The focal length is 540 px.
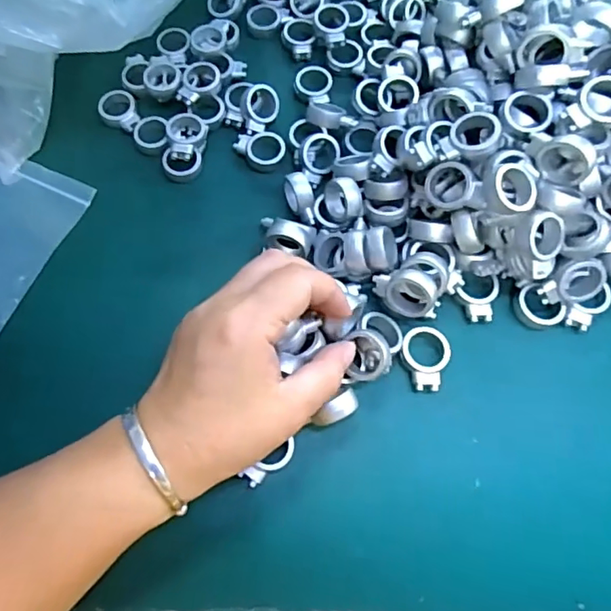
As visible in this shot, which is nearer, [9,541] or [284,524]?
[9,541]

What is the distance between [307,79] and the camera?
14.31 inches

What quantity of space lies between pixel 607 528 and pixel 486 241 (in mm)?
154

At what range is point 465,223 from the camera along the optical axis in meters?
0.305

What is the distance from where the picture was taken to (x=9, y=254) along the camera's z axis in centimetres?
31.7

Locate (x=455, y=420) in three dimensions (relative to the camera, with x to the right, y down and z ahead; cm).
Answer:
(7.8, 6.0, 31.0)

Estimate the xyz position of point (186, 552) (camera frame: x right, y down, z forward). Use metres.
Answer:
(-0.061, 0.121, 0.276)

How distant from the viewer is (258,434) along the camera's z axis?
0.244 metres

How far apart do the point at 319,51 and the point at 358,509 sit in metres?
0.302

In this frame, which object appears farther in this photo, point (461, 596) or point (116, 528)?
point (461, 596)

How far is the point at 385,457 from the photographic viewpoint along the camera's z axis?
11.85 inches

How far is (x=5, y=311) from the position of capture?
1.001 ft

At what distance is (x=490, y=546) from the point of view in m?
0.293

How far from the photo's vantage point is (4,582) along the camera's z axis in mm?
216

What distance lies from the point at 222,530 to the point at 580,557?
0.577 feet

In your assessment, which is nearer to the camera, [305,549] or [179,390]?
[179,390]

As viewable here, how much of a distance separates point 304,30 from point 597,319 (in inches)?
10.82

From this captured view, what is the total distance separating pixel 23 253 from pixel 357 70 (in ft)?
0.846

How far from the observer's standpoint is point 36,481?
0.767ft

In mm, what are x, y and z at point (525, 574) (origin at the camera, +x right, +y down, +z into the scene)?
(104, 128, 291)

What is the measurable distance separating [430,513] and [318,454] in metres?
0.062
